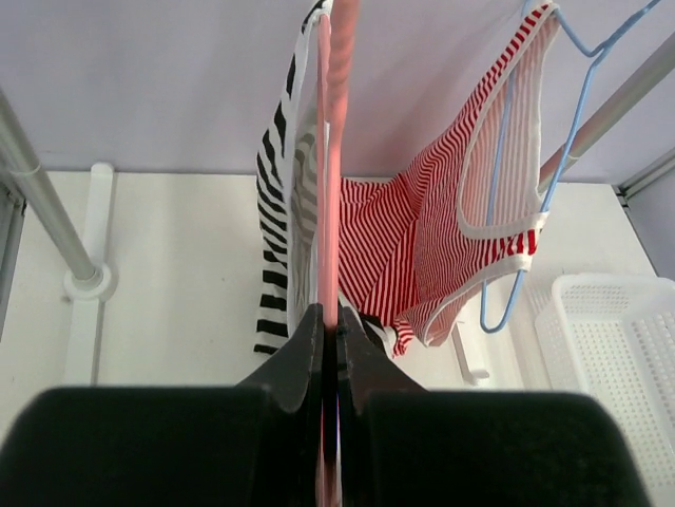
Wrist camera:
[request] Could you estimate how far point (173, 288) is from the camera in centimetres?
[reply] 57.4
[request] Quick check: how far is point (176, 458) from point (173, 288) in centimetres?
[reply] 58.7
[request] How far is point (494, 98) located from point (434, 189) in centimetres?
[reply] 14.7
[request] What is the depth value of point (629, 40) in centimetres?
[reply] 55.6
